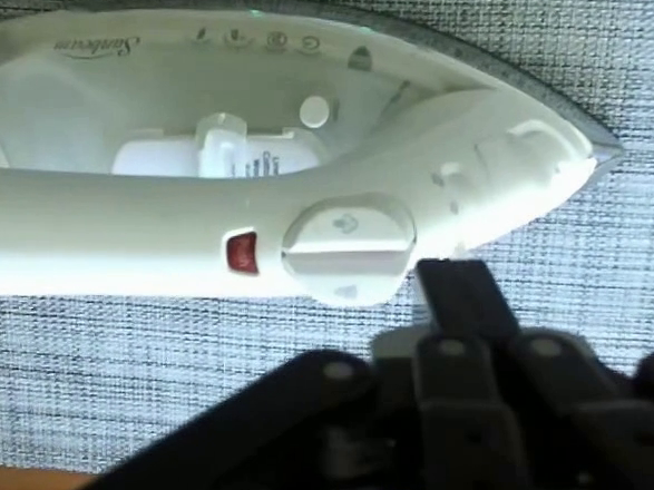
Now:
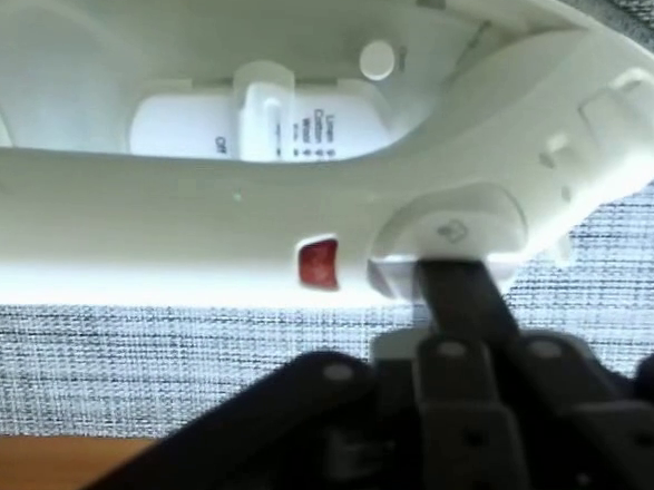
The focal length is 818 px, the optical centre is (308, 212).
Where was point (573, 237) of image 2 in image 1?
hidden
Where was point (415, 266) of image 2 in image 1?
moved
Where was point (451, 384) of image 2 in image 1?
on the gripper
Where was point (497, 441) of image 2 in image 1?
on the gripper
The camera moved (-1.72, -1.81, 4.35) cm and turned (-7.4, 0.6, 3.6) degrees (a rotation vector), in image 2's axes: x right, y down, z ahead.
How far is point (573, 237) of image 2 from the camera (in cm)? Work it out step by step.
Same point in image 1: hidden, so can't triangulate
Depth by eye ≈ 30.0 cm
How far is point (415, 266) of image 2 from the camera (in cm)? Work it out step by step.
Same point in image 1: it moved, so can't triangulate
Depth by eye ≈ 16.6 cm
